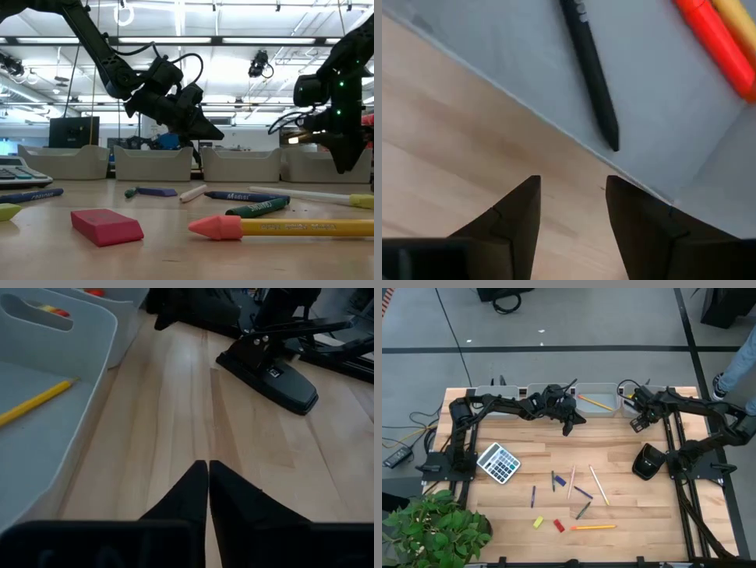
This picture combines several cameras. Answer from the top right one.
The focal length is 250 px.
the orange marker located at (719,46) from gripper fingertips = 4 in
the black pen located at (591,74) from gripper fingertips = 2 in
